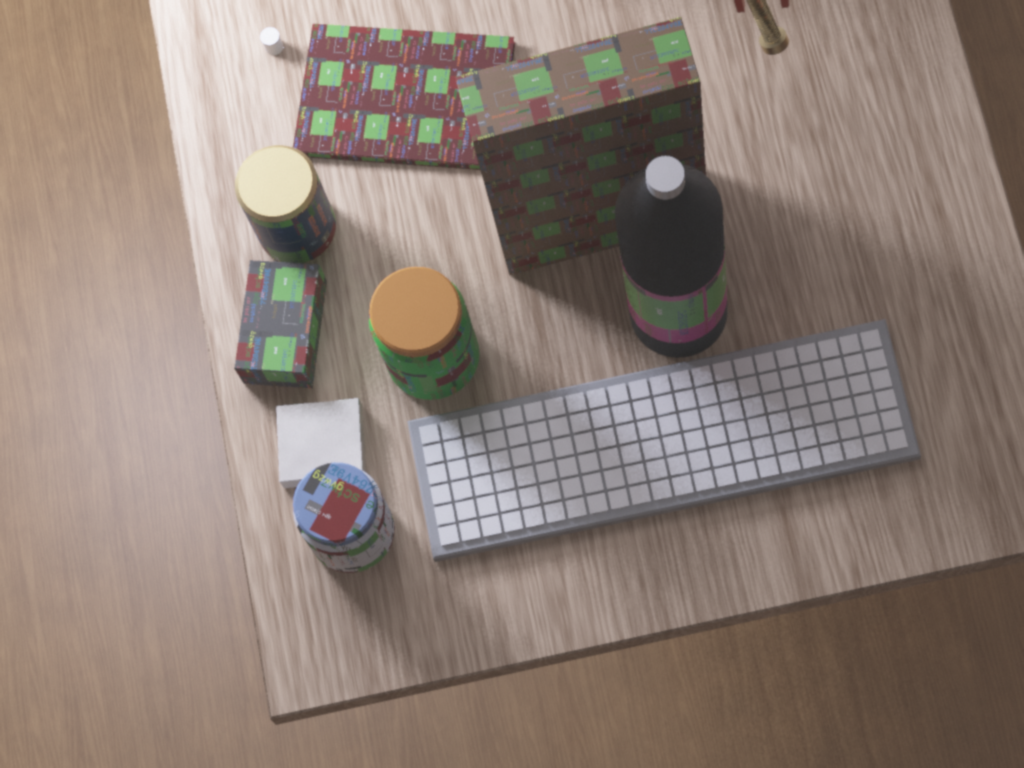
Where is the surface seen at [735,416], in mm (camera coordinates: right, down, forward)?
(196, 29, 2184)

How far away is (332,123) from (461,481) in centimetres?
37.4

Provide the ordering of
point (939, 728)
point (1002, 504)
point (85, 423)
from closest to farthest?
point (1002, 504) → point (939, 728) → point (85, 423)

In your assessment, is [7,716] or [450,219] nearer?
[450,219]

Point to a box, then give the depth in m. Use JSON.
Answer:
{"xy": [280, 324], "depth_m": 2.225}

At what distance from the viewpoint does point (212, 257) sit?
7.547 ft

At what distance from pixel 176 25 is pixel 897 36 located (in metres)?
0.683

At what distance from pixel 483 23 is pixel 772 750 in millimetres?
960

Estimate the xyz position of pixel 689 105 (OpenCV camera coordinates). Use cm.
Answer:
(14.4, -22.6, 202.0)

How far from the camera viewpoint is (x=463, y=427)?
2.205 metres

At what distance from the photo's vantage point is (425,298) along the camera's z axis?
6.991 feet

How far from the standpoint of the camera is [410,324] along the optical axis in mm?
2125

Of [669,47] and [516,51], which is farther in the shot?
[516,51]

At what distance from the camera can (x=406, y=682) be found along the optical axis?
2154mm

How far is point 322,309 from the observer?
226.8cm

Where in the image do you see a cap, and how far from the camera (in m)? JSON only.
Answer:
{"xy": [271, 41], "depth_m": 2.340}

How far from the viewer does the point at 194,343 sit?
10.076ft

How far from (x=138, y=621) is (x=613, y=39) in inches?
48.45

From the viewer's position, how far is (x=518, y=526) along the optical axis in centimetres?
217.1
